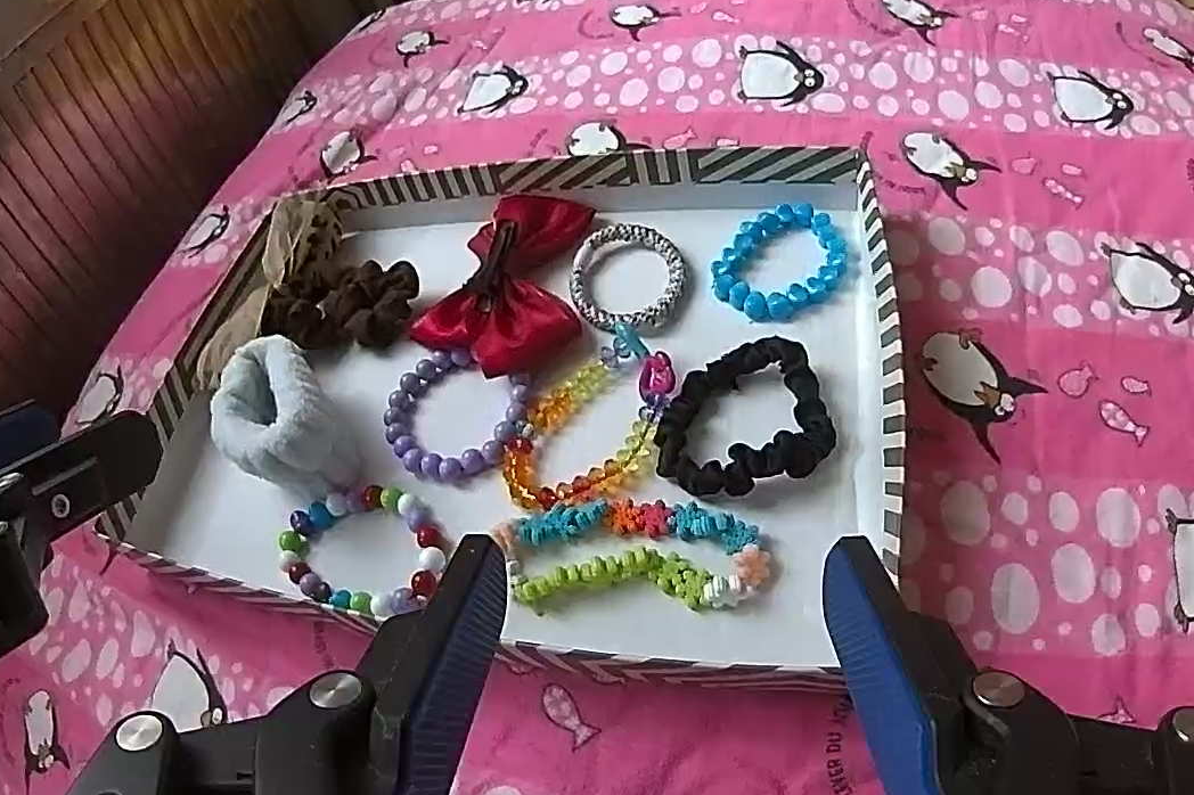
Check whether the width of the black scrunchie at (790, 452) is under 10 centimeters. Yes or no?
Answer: Yes
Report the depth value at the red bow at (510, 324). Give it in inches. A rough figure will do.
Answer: Close to 12 inches.
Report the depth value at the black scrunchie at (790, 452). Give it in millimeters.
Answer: Around 236 millimeters.
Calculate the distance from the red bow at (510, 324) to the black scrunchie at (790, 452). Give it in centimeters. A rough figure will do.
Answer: roughly 13 centimeters
